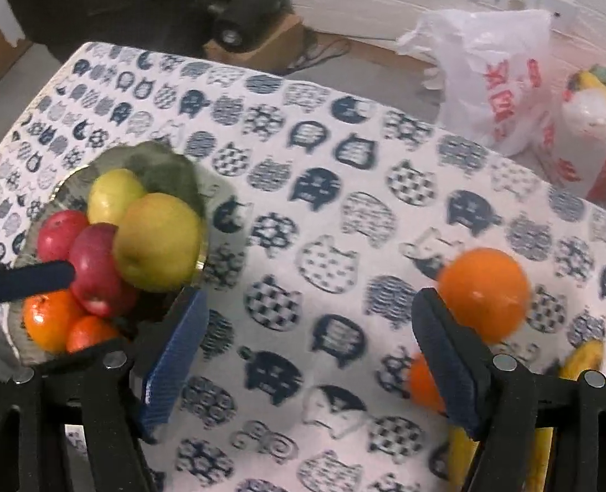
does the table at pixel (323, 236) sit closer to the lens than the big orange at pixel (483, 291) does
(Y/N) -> N
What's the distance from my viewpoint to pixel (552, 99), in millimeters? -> 486
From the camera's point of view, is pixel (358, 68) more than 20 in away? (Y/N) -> Y
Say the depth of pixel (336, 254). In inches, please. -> 9.6
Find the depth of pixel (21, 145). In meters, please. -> 0.400
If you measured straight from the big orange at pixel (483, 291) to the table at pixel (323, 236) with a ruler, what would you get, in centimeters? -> 11.9
